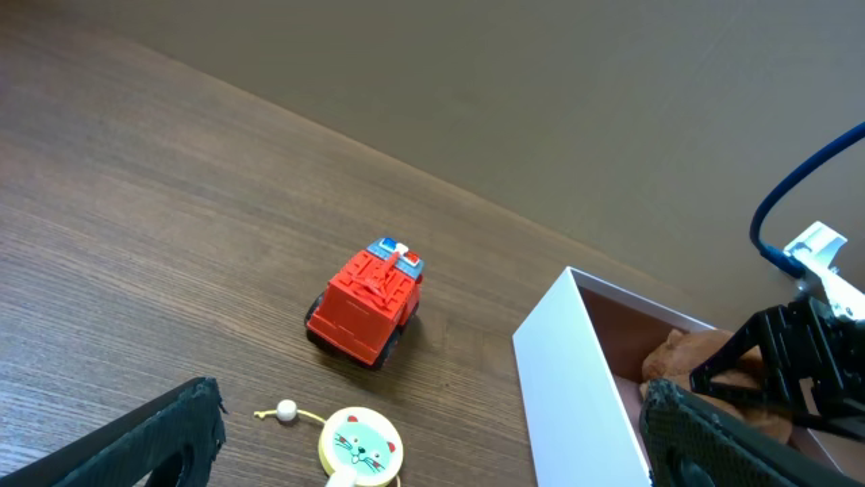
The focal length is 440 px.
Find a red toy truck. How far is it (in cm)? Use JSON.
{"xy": [361, 311], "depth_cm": 27.0}
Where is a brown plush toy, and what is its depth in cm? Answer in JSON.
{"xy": [689, 349], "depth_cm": 36.8}
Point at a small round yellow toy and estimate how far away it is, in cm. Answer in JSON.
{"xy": [358, 440], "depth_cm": 25.7}
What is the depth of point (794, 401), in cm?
26.7
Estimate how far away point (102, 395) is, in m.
0.22
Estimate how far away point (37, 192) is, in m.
0.30
